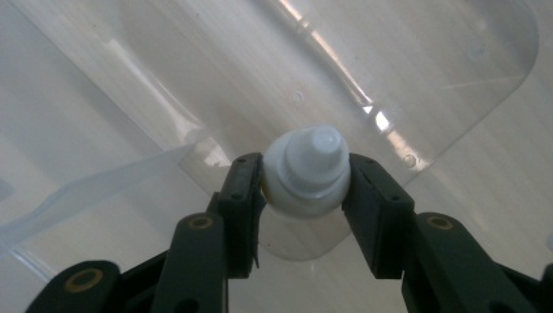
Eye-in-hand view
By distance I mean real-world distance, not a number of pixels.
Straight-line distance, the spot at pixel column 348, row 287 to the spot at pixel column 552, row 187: twelve centimetres.
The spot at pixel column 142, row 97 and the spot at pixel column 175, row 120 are two centimetres apart.
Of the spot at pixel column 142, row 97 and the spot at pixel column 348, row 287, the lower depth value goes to the spot at pixel column 142, row 97.
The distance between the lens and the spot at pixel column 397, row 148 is fifteen centimetres.
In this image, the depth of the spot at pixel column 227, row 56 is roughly fourteen centimetres.
